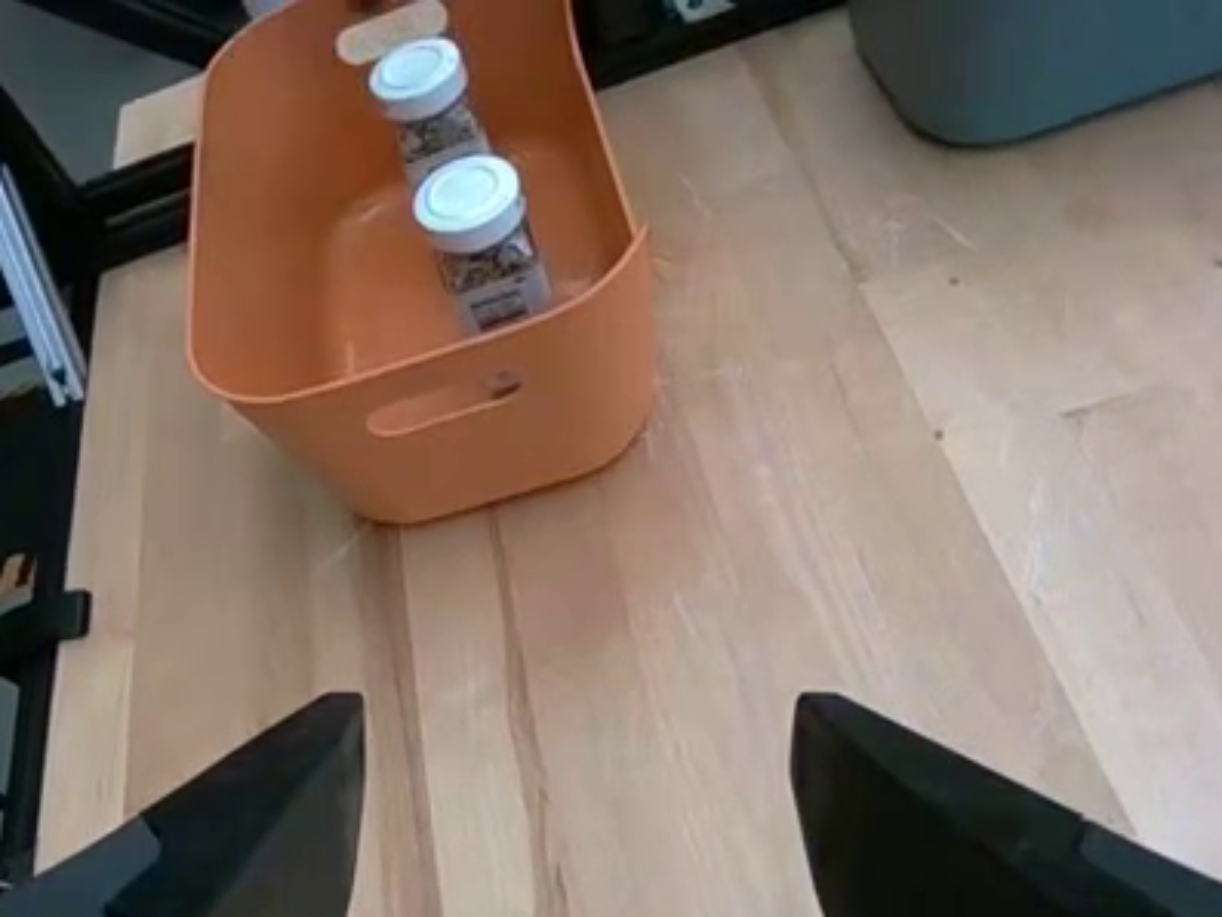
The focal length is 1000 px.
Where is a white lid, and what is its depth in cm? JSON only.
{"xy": [414, 75], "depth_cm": 44.2}
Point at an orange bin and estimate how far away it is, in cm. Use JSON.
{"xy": [306, 167], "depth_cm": 55.3}
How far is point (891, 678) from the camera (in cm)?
36.5
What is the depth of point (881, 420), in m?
0.42
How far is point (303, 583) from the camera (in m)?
0.47
